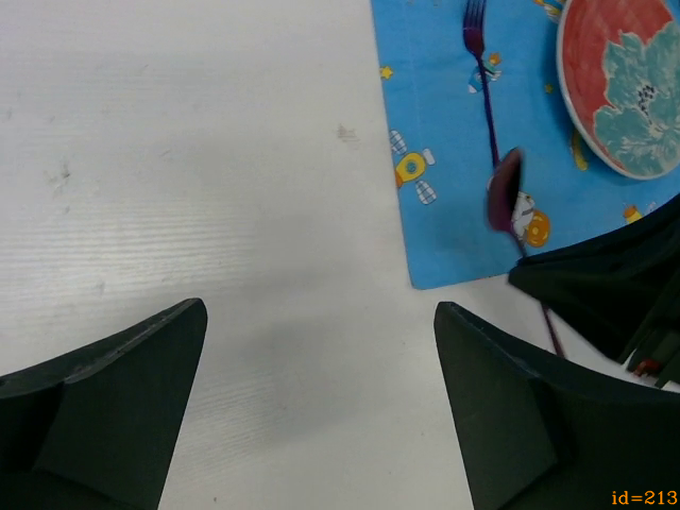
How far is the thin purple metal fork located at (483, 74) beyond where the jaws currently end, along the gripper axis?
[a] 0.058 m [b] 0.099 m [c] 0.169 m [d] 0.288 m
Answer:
d
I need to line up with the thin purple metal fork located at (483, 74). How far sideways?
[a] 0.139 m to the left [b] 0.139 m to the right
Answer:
b
